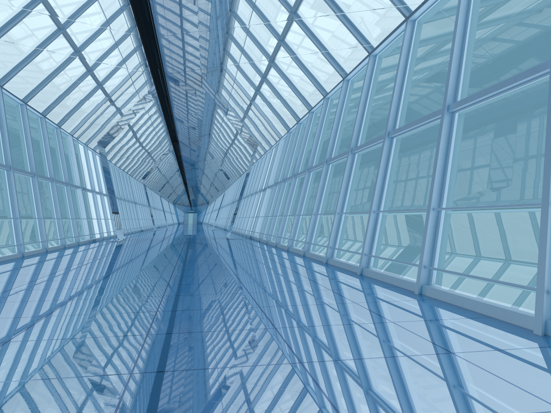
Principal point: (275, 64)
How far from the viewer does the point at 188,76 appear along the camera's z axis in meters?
9.38

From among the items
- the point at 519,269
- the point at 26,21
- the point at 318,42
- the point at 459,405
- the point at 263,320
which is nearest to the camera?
the point at 459,405

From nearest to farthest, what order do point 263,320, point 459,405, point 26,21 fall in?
point 459,405 → point 263,320 → point 26,21

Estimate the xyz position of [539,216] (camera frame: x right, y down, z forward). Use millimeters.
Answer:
(22145, 12721, 38146)

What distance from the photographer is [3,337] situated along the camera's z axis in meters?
3.52

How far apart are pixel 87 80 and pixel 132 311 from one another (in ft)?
22.5

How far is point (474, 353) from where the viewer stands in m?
2.96

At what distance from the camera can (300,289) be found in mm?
5708

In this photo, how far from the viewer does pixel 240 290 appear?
568cm

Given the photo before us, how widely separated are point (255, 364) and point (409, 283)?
3.45m

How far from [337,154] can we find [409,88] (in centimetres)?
1189

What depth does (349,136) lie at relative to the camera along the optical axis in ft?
97.3

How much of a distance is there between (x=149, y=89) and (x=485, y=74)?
38866mm

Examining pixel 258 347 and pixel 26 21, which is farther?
pixel 26 21

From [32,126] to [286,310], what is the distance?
32279 mm

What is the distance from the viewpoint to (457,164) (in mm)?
35494

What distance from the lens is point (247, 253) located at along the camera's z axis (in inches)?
472

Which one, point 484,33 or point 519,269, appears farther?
point 484,33

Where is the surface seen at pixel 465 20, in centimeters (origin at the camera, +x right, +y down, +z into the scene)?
(274, -64, 659)

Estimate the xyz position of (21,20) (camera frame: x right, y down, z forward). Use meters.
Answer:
(-4.12, -0.72, 7.39)

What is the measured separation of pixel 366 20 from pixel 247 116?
7.33 metres

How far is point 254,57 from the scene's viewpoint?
30.0 feet

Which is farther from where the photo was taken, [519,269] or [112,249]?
[519,269]
